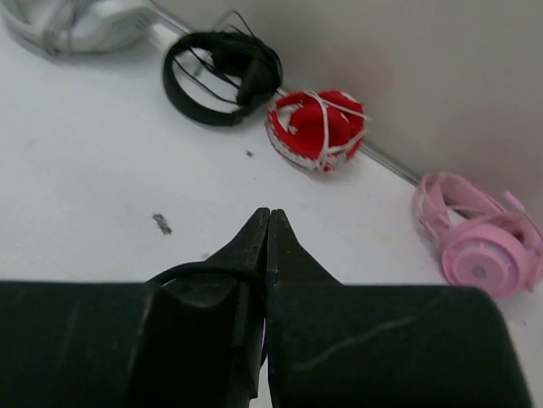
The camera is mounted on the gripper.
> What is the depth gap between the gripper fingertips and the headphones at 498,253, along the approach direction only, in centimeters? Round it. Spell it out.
fifteen centimetres
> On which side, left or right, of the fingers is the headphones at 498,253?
right
